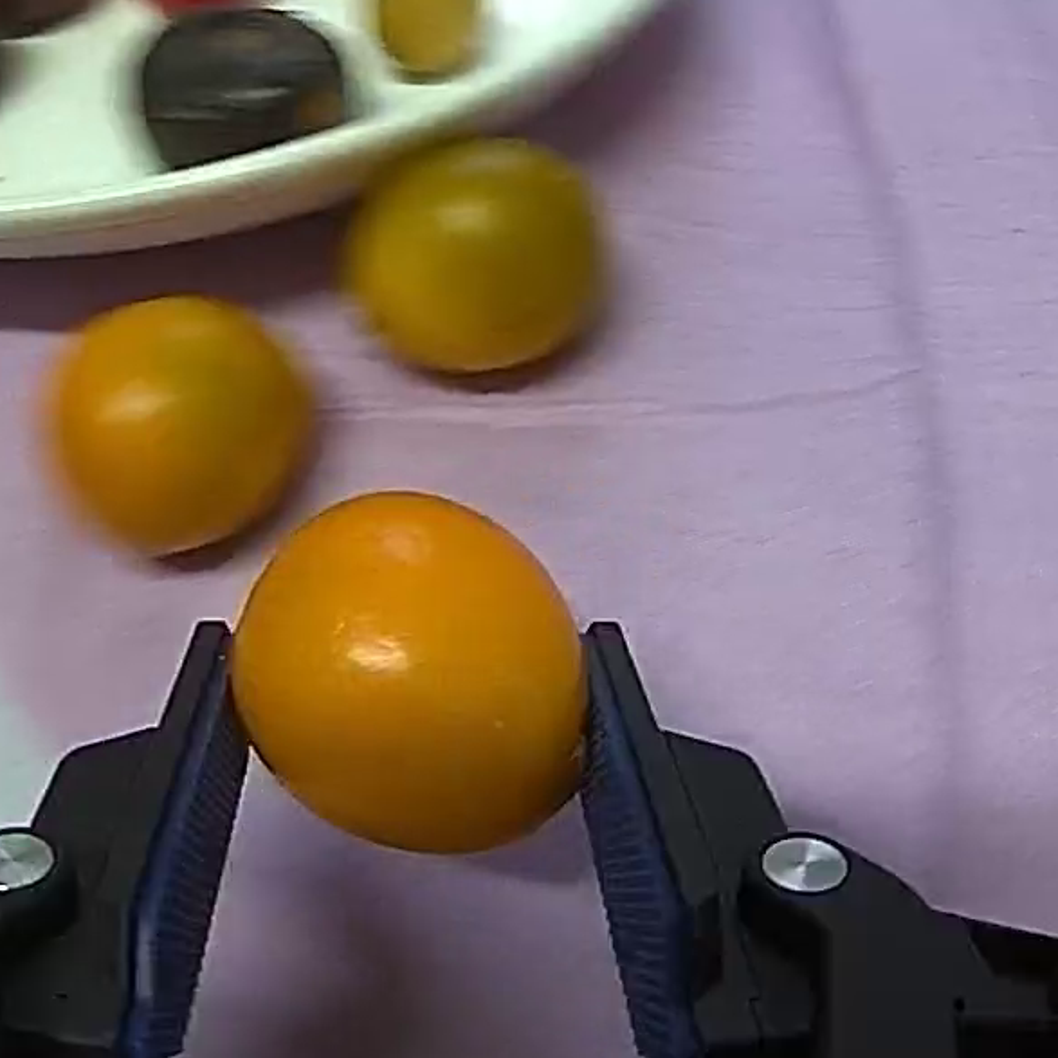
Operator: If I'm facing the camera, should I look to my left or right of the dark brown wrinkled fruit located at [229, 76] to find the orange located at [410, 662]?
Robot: left
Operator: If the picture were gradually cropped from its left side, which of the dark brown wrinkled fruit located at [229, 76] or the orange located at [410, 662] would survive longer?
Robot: the orange
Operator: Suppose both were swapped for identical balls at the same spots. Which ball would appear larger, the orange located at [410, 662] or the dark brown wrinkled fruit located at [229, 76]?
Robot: the orange
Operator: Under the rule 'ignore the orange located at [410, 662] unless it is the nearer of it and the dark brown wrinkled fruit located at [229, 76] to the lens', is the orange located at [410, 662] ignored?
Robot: no
